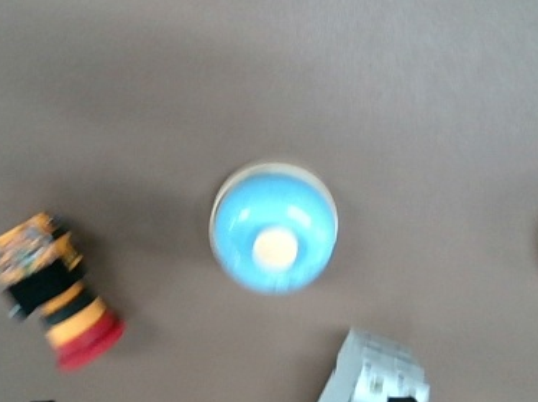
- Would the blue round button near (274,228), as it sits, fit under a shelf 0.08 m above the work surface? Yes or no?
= yes
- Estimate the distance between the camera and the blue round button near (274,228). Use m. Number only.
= 0.25
